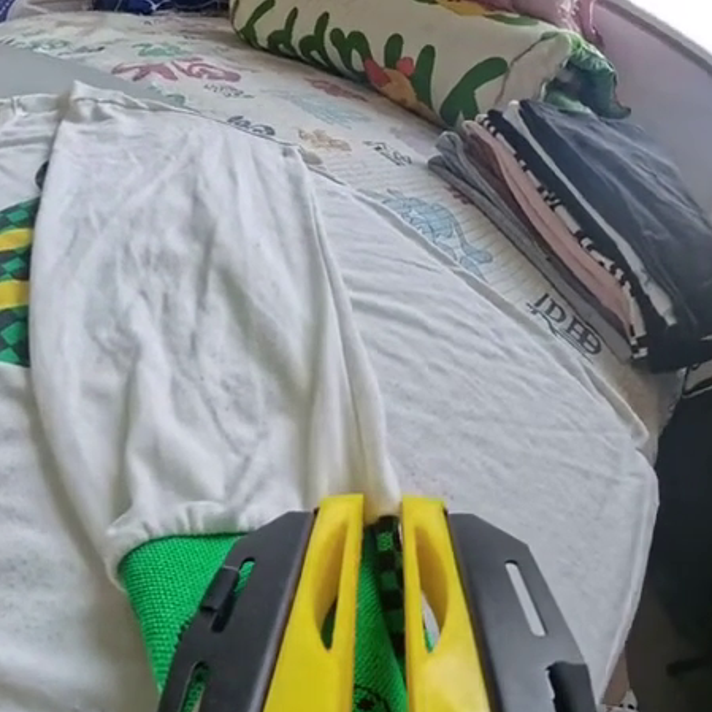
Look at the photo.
- Which of these two is further from the camera: pixel (37, 313), pixel (99, 417)?
= pixel (37, 313)
- Which of these two is further from the camera: pixel (3, 631), pixel (376, 317)?
= pixel (376, 317)
- Which of these two is further from the camera: pixel (411, 484), pixel (566, 460)?
= pixel (566, 460)
- Give me the depth of pixel (563, 122). Report lengths in centimetres.
= 66.1
- What distance is there between pixel (3, 631) and pixel (563, 122)? Report lengths in centimetres.
= 87.8
